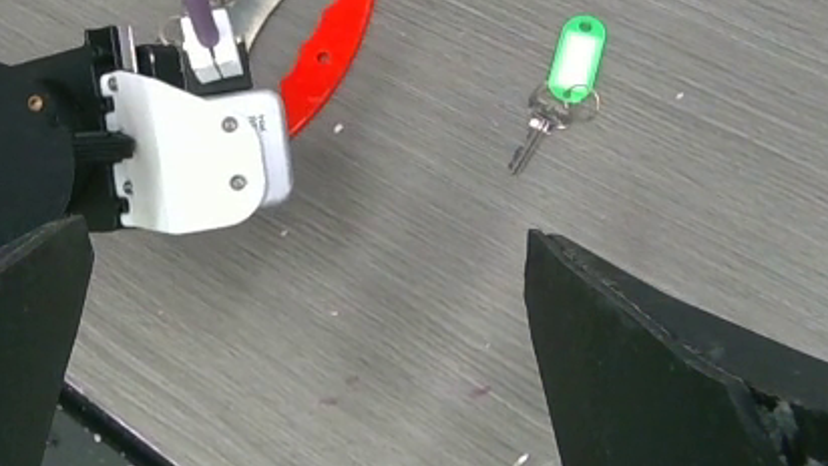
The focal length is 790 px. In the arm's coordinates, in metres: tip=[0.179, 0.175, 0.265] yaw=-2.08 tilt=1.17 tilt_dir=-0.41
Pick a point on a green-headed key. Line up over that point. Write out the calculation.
Green-headed key: pixel (575, 63)
Going straight down, the gripper lands at: (420, 330)
Gap right in the image ≈ 0.084 m
Gap up in the image ≈ 0.131 m
Image right, in the arm's axes = (cos(yaw), sin(yaw)) = (cos(-2.08), sin(-2.08)) = (-0.487, -0.873)
Image up, in the arm's axes = (-sin(yaw), cos(yaw)) = (0.873, -0.487)
Move = gap right · image right + gap up · image up = 0.084 · (-0.487, -0.873) + 0.131 · (0.873, -0.487) = (0.073, -0.137) m
Goal = tip + move = (0.179, 0.175) + (0.073, -0.137) = (0.252, 0.038) m
Length of the move = √(0.073² + (-0.137)²) = 0.155 m
Lined up to begin with (within 0.02 m)? 0.155 ≥ 0.02, so no
